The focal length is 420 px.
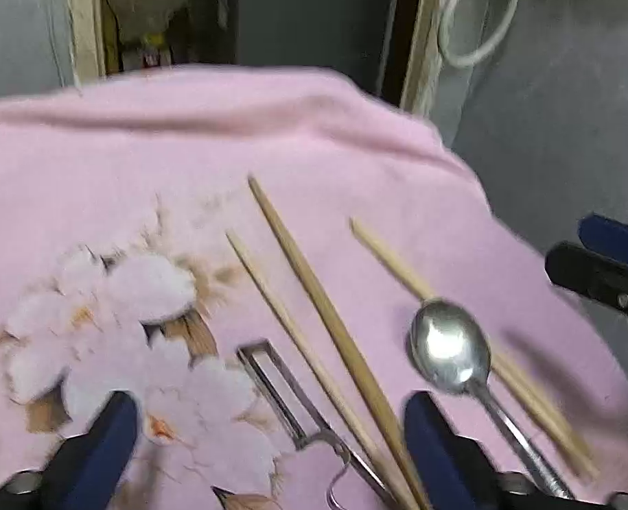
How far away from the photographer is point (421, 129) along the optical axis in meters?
0.330

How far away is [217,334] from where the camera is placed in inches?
7.35

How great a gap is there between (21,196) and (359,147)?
10.23 inches

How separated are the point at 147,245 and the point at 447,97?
0.914m

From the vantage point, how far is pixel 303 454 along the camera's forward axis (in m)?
0.150

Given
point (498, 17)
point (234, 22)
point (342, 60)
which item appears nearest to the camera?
point (498, 17)

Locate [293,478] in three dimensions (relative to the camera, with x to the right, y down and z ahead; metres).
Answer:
(-0.006, 0.083, 0.141)

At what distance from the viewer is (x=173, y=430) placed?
0.144 metres

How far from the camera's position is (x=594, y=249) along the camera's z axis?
0.619ft

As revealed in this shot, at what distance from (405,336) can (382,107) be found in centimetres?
21.1

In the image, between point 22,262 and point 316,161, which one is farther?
point 316,161

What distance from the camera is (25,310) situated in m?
0.174

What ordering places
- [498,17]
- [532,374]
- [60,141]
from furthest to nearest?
[498,17] > [60,141] > [532,374]

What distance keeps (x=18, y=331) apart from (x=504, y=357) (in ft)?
0.773

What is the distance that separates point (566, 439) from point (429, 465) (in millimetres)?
114

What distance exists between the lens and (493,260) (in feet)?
0.807

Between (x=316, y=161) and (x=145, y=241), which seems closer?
(x=145, y=241)

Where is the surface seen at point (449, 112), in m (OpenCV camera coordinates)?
(0.340, -0.354, 0.970)

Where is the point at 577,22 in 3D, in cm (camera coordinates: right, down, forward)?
(51.5, -44.8, 59.8)

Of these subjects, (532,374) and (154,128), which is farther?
(154,128)

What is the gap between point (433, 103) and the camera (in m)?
0.944

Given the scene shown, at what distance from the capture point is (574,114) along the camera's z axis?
673mm

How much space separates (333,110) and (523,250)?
0.183 m
